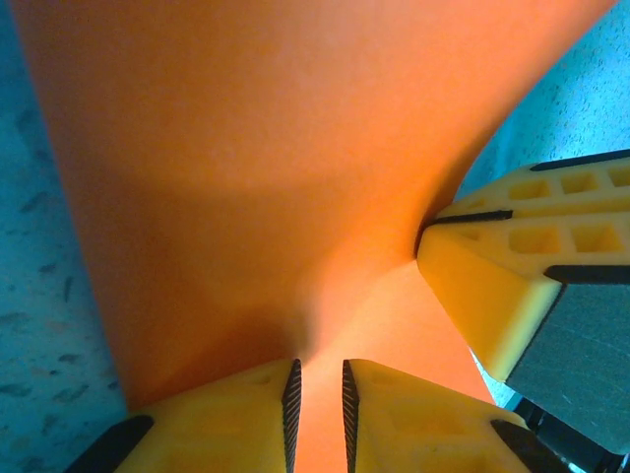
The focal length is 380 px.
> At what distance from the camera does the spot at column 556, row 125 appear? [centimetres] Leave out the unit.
15.9
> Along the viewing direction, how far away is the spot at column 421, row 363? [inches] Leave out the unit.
5.8
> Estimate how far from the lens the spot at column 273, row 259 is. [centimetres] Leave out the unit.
7.4
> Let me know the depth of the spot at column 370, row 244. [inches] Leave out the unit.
3.7
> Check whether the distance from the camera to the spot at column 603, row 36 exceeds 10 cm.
yep
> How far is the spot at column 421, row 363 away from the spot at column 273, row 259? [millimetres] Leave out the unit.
99
